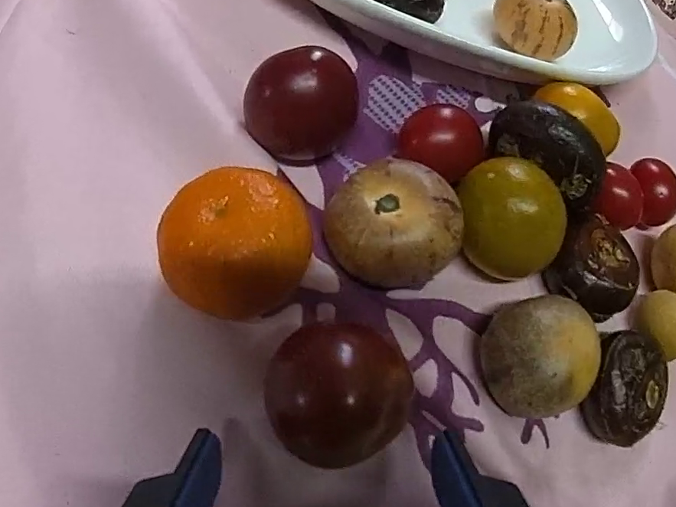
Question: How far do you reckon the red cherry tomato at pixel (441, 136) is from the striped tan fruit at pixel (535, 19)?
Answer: Around 88 mm.

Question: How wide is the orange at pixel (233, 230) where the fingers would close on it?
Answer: Around 43 mm.

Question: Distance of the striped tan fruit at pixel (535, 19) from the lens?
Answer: Around 162 mm.

